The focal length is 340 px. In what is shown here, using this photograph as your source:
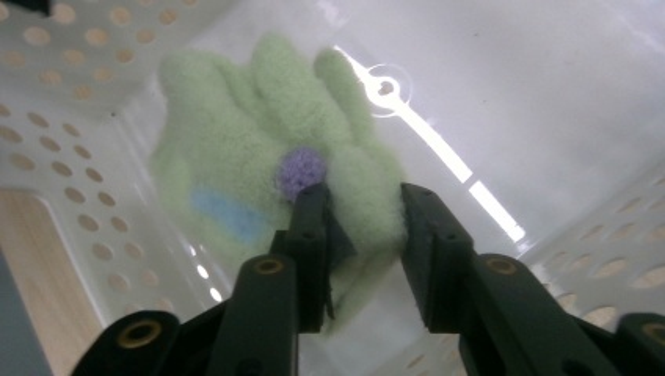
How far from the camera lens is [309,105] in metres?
0.095

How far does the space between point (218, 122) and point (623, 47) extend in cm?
16.9

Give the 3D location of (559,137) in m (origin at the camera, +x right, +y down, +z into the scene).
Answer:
(0.097, -0.022, 0.144)

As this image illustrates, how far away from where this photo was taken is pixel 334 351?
0.148m

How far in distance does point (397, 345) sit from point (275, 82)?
0.115 metres

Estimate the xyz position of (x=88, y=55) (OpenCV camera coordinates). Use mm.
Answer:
(-119, -65, 165)

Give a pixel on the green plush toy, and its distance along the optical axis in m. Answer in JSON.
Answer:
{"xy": [267, 148], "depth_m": 0.092}

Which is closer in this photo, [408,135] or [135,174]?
[408,135]

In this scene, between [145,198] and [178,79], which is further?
[145,198]

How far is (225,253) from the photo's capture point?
0.329 feet

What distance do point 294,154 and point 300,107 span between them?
0.046ft

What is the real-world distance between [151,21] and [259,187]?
0.442 feet

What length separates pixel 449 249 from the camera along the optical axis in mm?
70

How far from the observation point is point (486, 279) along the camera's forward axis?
63 millimetres

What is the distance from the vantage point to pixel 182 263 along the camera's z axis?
6.73 inches

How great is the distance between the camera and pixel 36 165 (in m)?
0.146

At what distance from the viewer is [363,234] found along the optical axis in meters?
0.084
